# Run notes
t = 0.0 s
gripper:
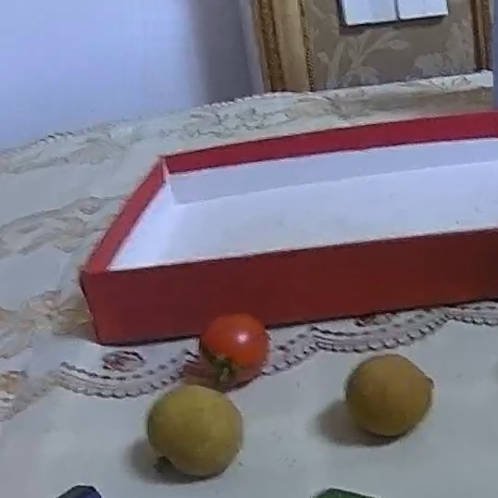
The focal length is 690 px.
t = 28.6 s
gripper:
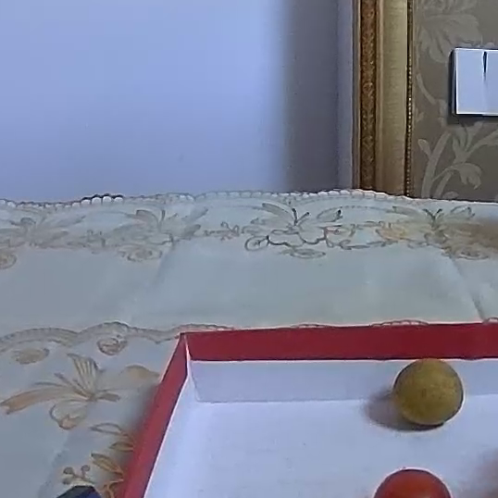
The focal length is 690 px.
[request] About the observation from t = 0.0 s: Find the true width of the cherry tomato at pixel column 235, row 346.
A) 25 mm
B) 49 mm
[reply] A)
